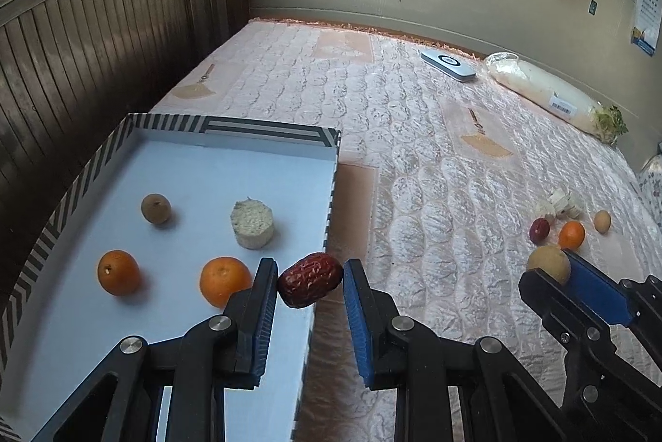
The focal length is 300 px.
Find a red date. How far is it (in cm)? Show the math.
Location: (309, 279)
Endpoints: (281, 299), (338, 260)
Apparent size = sqrt((338 - 281)^2 + (299 - 260)^2) = 69 px
True size: about 2.8 cm
Depth = focal length * true size / apparent size = 300 * 2.8 / 69 = 12.2 cm
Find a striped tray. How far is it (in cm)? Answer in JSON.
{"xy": [71, 191], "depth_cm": 19.9}
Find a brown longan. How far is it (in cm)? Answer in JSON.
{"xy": [156, 208], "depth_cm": 21.0}
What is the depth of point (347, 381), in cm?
15.7
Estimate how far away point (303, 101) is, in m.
0.35
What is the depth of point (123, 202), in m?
0.23
